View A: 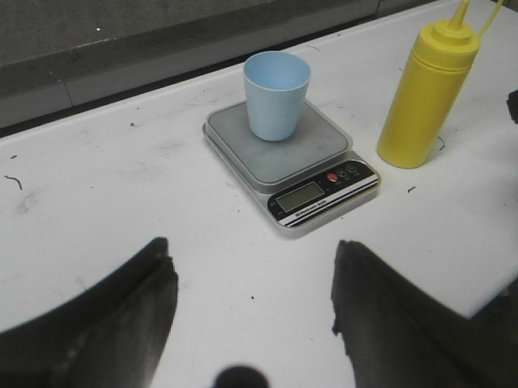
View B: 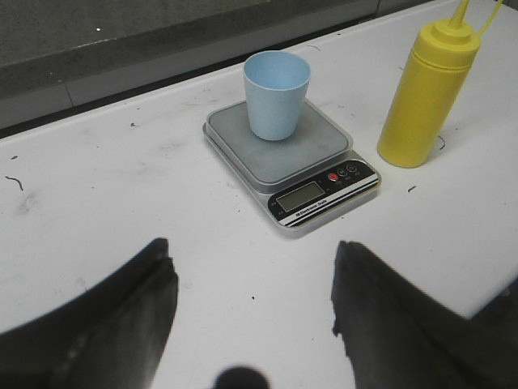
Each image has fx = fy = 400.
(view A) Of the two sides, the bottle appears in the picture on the right.
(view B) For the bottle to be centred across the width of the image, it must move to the left.
